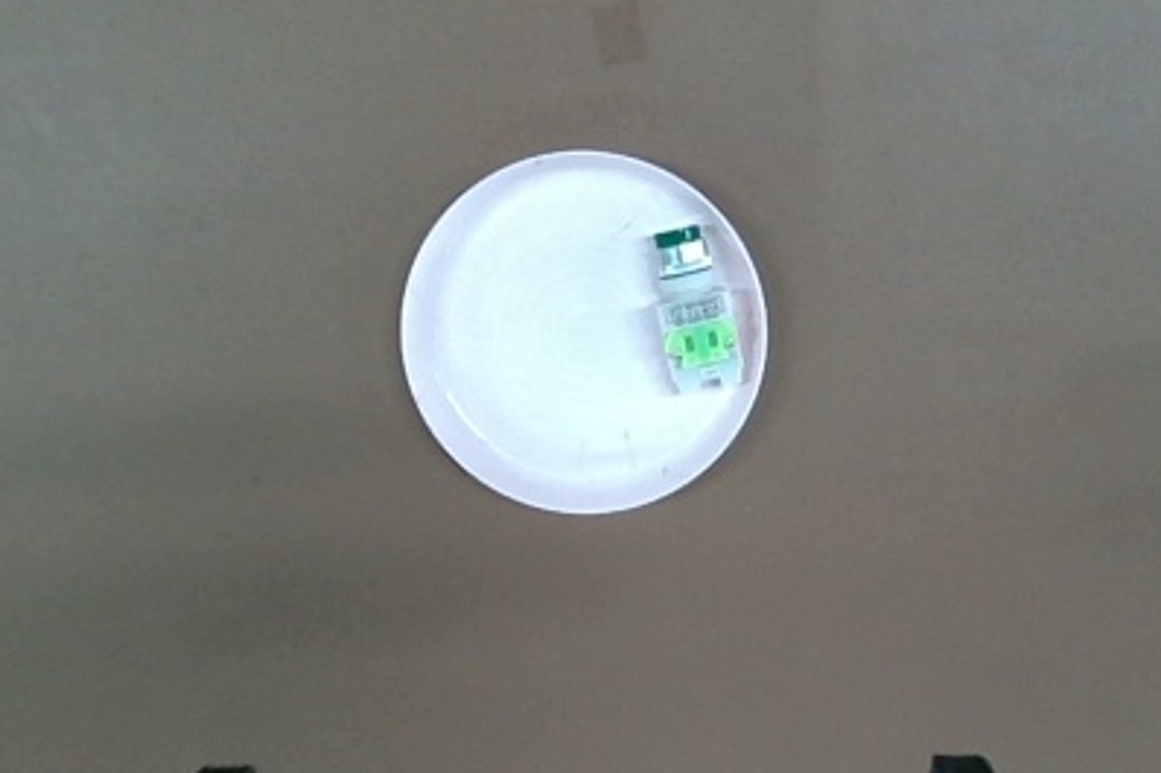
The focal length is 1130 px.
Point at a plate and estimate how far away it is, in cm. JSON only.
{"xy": [532, 345], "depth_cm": 58.8}
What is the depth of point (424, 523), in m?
0.602
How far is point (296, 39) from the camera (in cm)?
56.6
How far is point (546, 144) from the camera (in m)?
0.574
